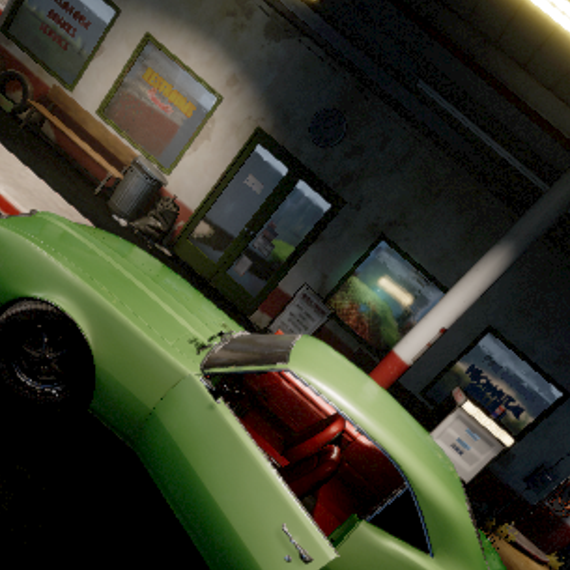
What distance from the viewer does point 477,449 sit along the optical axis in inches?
254

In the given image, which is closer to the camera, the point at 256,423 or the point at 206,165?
the point at 256,423

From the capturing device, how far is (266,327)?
10.5m

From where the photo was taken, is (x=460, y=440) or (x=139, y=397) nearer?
(x=139, y=397)

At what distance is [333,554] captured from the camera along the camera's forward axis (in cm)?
292

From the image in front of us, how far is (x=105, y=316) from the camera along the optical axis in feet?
12.0

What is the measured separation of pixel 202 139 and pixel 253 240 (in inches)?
74.8

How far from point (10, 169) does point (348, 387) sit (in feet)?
18.1

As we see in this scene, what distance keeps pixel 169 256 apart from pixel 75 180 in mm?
2023

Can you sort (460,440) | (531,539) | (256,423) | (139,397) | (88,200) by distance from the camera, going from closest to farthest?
(139,397) < (256,423) < (460,440) < (88,200) < (531,539)

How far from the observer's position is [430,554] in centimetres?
361

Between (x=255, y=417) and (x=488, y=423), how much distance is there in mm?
2679

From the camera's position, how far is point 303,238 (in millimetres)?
10739

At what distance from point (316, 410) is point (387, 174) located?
5974 millimetres

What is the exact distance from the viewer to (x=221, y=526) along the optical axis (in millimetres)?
3147

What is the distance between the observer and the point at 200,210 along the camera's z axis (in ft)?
35.8

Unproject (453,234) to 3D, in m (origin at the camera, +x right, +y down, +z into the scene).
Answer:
(2.62, -0.70, 10.35)

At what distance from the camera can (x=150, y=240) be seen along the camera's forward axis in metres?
10.5

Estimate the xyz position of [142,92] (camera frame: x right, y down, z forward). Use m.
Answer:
(-2.53, -3.25, 10.91)

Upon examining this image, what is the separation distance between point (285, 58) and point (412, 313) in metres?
4.62

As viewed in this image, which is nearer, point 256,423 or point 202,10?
point 256,423

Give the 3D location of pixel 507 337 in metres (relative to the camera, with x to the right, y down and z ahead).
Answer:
(3.55, 0.94, 10.32)

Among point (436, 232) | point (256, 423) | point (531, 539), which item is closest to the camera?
point (256, 423)
